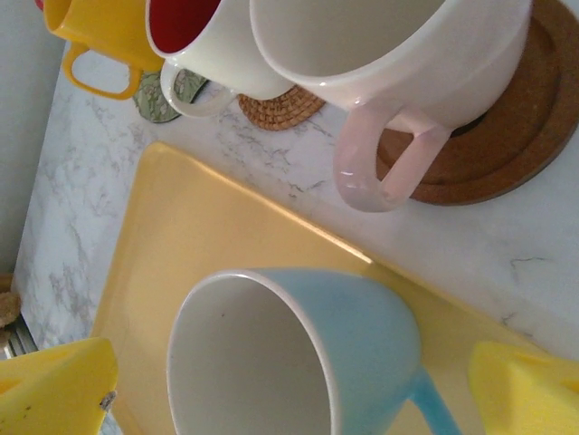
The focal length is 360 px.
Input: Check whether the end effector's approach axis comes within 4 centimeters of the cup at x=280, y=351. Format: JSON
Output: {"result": false}
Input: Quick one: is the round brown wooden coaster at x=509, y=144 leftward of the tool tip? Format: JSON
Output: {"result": false}
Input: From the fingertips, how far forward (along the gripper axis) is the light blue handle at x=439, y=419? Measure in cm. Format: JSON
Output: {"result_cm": 2.8}
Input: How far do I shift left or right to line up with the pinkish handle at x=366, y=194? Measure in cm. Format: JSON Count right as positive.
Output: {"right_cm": 2.3}
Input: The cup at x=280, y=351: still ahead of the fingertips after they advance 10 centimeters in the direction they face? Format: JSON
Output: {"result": false}
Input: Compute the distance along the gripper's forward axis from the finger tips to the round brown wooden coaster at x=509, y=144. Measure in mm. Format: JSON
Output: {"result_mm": 91}
